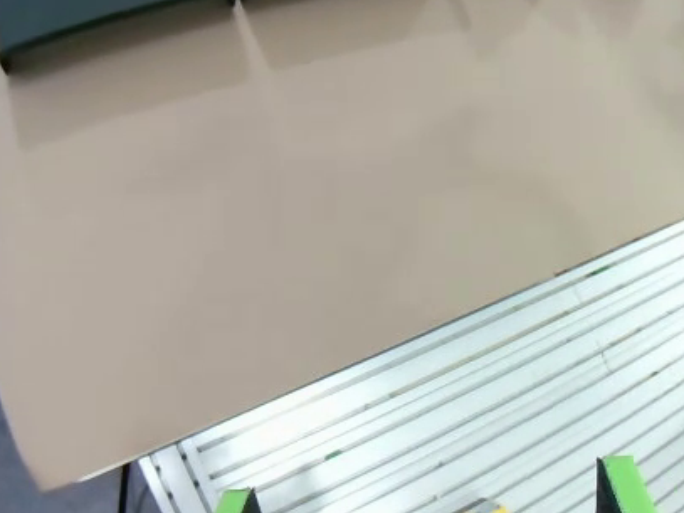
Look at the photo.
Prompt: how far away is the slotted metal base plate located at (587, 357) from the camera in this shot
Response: about 26.7 inches

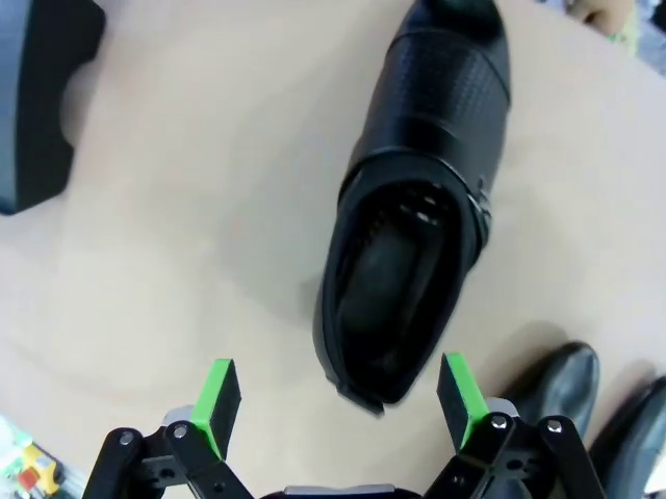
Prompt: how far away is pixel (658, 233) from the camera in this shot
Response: about 8.8 inches

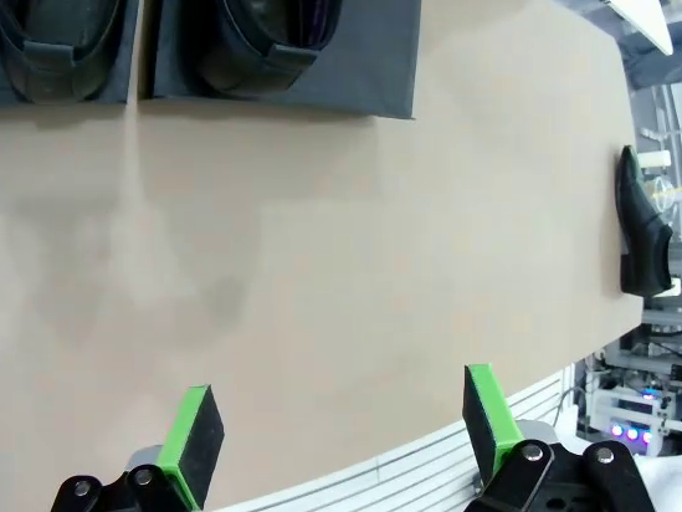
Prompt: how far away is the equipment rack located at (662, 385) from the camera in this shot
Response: about 86.1 inches

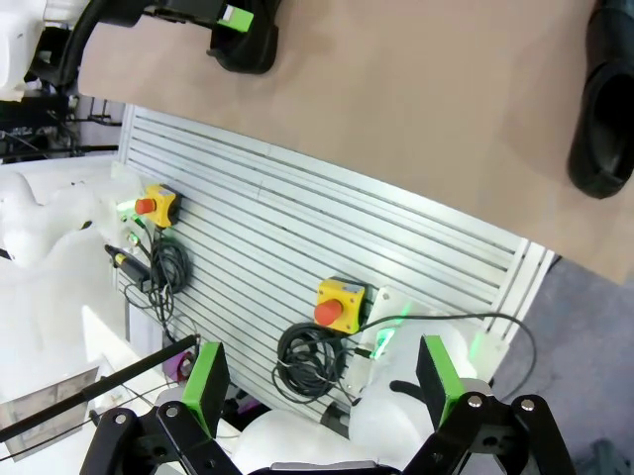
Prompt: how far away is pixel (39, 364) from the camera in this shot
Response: about 66.1 inches

